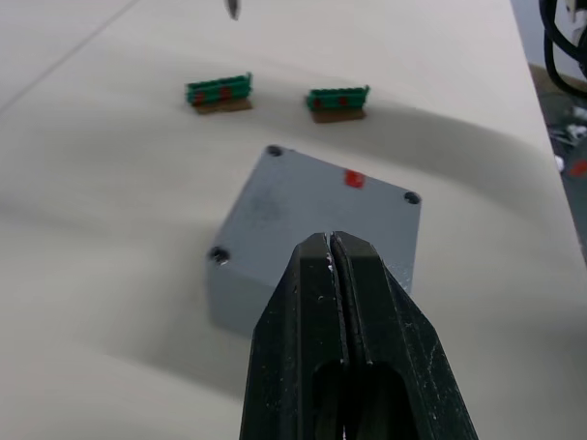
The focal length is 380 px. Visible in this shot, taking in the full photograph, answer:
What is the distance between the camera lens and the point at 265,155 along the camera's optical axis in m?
0.161

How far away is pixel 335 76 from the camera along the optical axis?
11.68 inches

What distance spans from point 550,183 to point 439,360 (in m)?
0.259

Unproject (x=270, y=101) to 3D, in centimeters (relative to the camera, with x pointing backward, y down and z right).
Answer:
(-26.7, -8.4, -1.6)

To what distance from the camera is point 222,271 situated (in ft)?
0.417

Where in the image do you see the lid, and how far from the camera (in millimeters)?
(326, 199), 151 millimeters

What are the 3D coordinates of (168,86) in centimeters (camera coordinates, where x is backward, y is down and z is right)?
(-25.7, -9.1, -8.5)

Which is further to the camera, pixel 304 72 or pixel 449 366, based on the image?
pixel 304 72

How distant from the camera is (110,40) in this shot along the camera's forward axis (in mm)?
277

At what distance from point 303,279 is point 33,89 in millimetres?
250

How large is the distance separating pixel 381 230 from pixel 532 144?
8.32 inches

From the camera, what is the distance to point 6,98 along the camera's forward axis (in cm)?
22.5

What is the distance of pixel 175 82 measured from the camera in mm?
261

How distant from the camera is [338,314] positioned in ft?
0.207

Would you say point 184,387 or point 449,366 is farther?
point 184,387

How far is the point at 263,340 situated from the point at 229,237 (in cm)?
7.4

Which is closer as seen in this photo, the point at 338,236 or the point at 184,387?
the point at 338,236

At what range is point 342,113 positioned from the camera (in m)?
0.268
